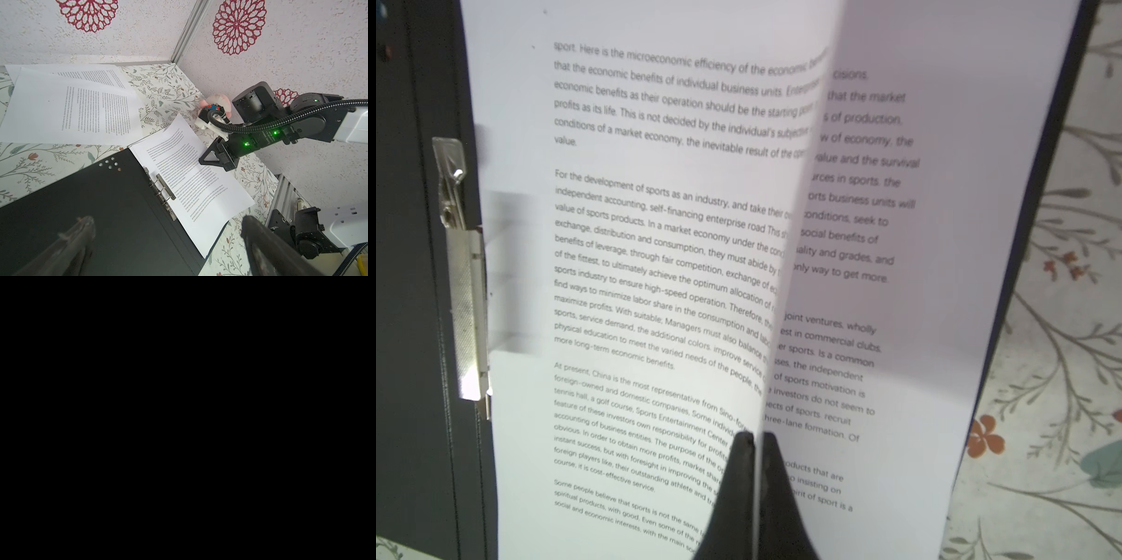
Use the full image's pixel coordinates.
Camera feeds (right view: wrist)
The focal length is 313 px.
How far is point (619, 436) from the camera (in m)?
0.152
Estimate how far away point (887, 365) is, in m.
0.123
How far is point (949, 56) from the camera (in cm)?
10.0
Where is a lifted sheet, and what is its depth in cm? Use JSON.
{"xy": [651, 243], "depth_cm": 12.9}
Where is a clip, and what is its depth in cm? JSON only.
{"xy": [467, 311], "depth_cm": 12.5}
